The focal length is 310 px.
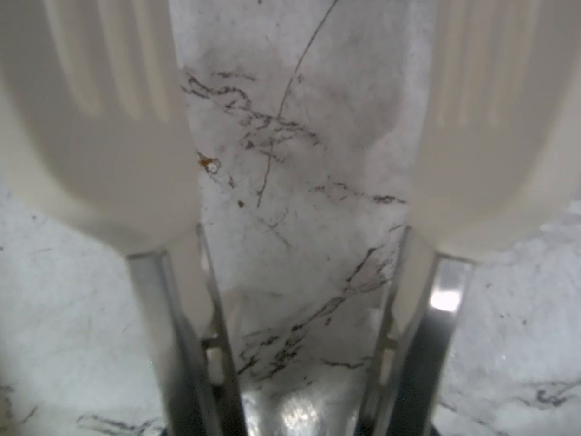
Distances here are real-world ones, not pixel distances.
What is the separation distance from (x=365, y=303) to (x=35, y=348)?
0.336 feet

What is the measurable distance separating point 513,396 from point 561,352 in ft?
0.064

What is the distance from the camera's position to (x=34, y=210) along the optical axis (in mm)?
95

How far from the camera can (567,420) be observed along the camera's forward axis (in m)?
0.097

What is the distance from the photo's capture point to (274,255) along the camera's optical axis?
3.69 inches

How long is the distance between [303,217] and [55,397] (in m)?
0.095

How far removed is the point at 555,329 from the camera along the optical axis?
9.3 cm

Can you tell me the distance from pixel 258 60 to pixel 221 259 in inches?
2.15

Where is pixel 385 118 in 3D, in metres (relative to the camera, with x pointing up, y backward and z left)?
(0.027, -0.087, -0.027)

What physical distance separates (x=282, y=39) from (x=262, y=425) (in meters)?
0.109

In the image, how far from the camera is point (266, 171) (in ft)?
0.297

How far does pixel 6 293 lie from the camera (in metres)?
0.098

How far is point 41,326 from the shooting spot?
0.099 meters

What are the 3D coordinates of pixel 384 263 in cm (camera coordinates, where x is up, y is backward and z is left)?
(-1.3, -9.3, -2.8)

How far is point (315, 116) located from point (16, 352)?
0.113m

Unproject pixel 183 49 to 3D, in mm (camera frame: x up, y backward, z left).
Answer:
(44, -87, 29)

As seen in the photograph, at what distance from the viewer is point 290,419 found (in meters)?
0.101

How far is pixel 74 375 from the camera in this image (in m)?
0.101
